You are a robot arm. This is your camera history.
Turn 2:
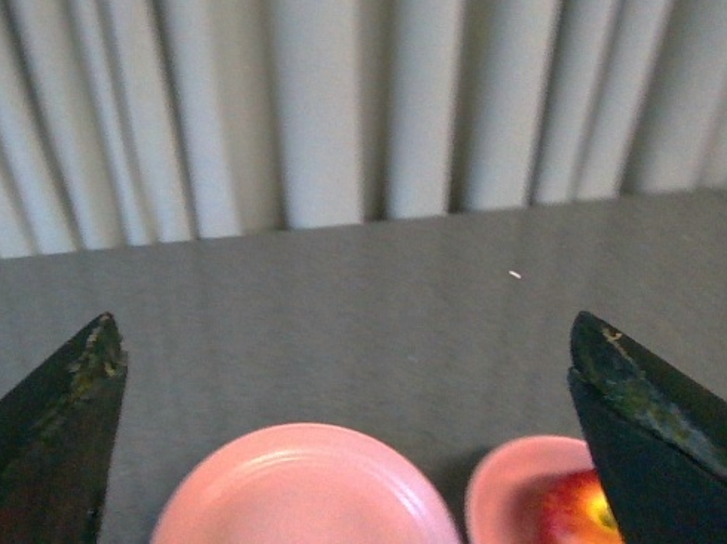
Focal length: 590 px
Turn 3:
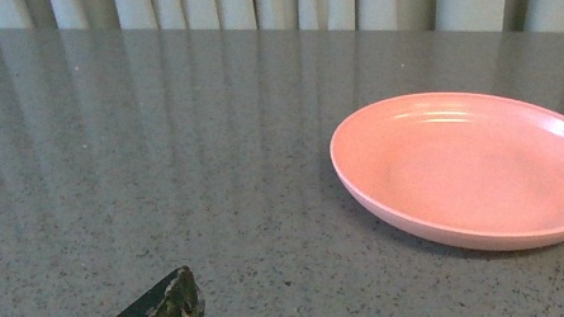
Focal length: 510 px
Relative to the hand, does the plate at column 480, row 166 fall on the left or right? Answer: Right
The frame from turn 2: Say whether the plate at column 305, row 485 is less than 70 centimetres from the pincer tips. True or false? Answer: True
